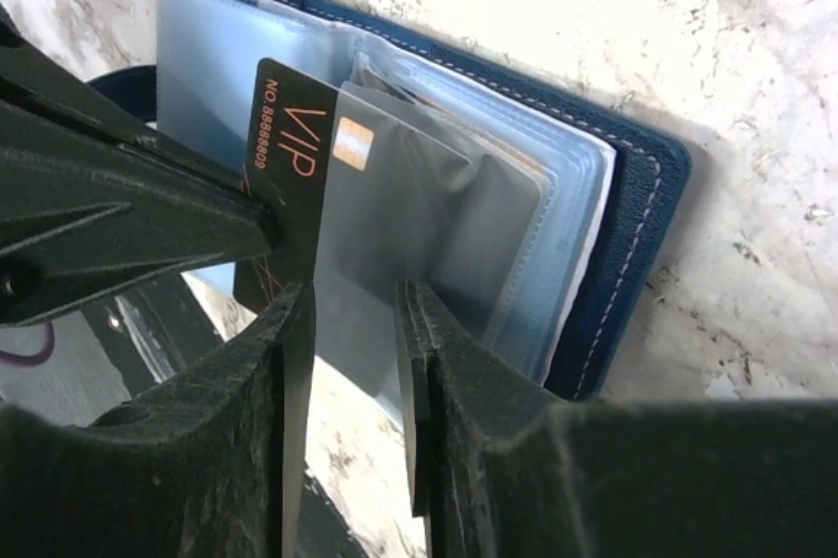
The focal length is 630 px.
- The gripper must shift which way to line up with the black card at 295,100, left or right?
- Left.
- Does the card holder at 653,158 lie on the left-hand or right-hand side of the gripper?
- Right.
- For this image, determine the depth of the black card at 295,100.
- About 14.7 centimeters.
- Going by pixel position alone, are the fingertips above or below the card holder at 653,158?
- Below.
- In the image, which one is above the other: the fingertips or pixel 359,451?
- The fingertips.
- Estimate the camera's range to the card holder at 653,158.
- About 10.5 centimeters.
